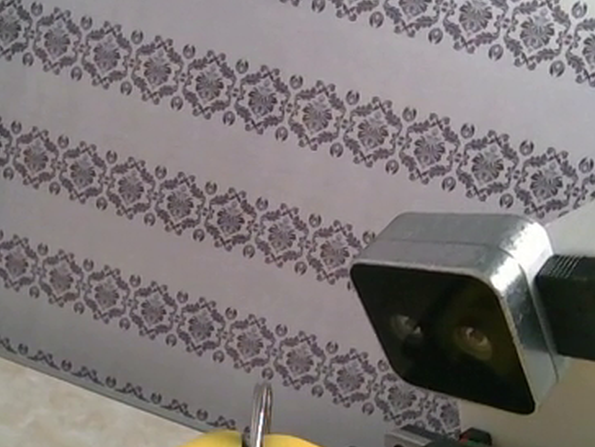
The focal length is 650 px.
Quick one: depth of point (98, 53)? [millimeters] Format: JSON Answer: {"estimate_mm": 691}
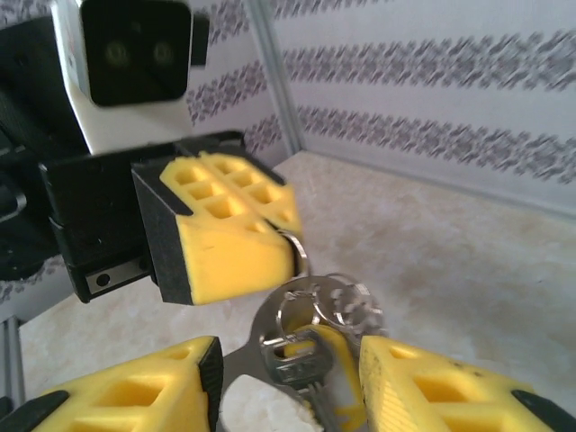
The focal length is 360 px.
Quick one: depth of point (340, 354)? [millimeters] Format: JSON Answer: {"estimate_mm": 108}
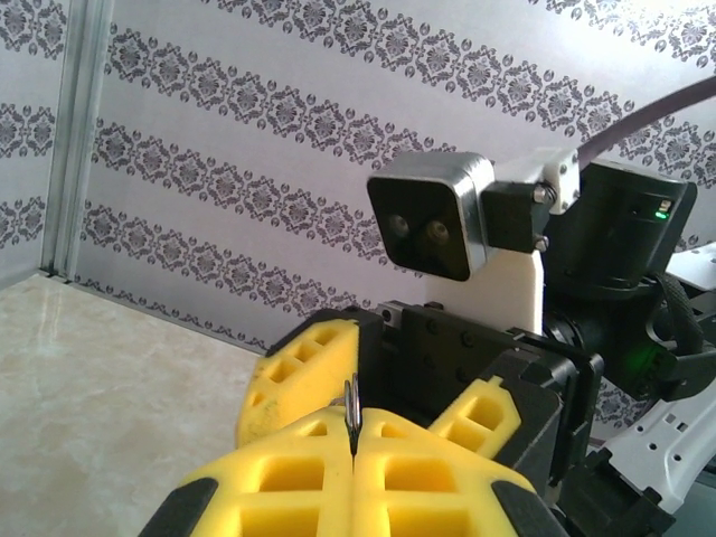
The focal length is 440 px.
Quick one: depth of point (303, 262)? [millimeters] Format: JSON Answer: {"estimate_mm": 705}
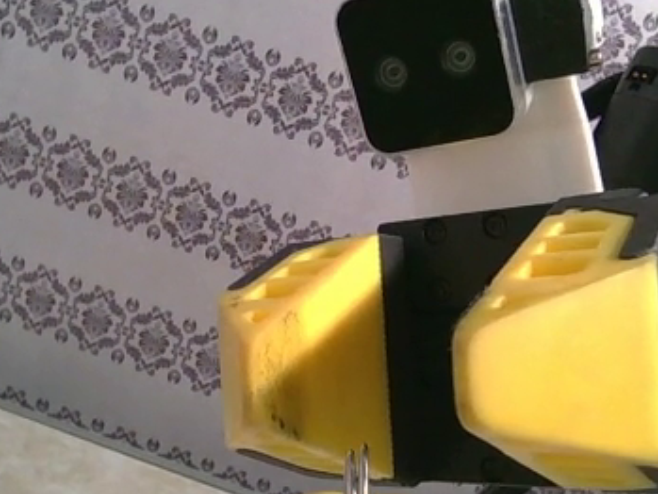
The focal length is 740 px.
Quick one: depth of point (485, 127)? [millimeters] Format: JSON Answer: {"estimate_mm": 184}
